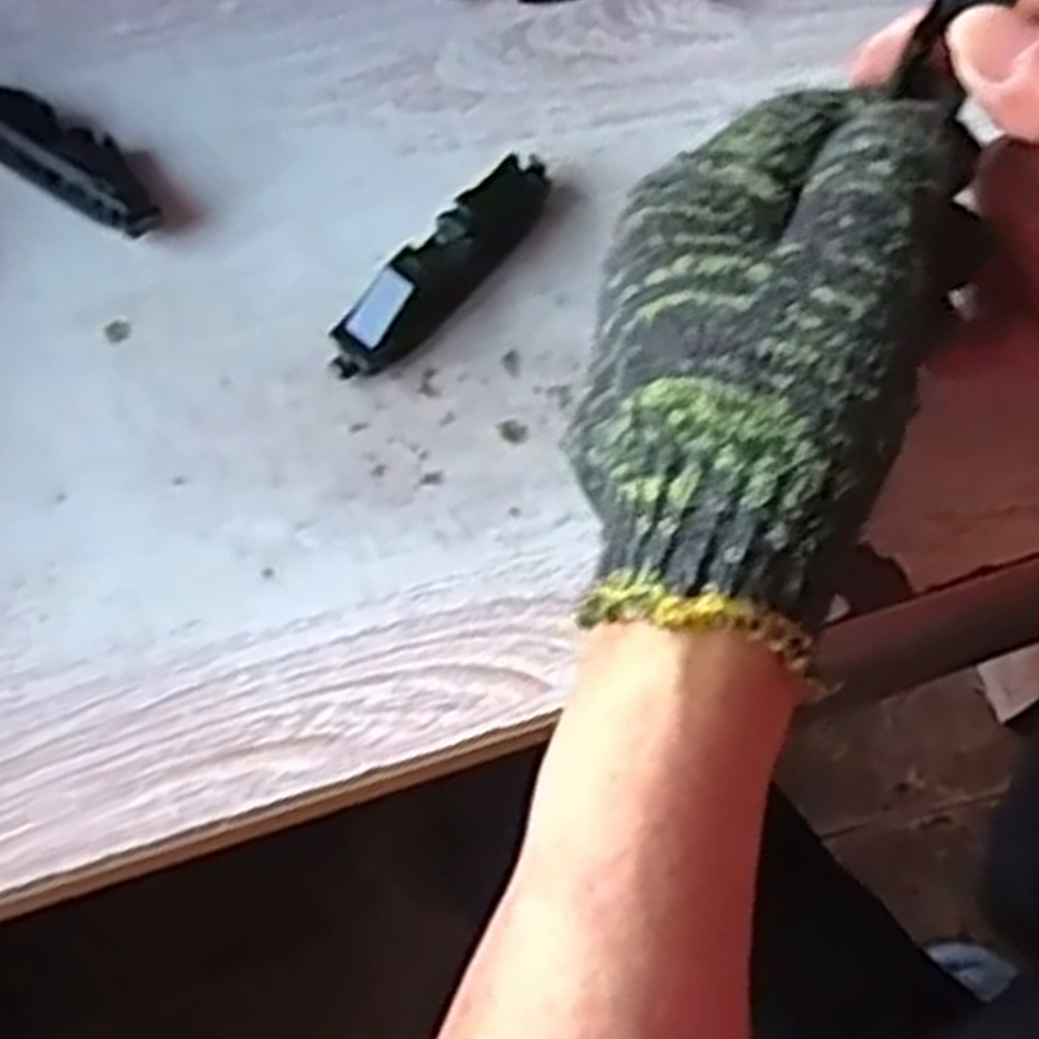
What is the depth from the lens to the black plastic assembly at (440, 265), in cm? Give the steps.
Edge pixels: (337, 371), (543, 165)
True span across the line of sight ≈ 8.0 cm
Apparent span = √((543 - 337)² + (371 - 165)²) = 291 px
Focal length ≈ 1400 px
Depth = focal length × true span / apparent span = 1400 × 8.0 / 291 = 38.5 cm
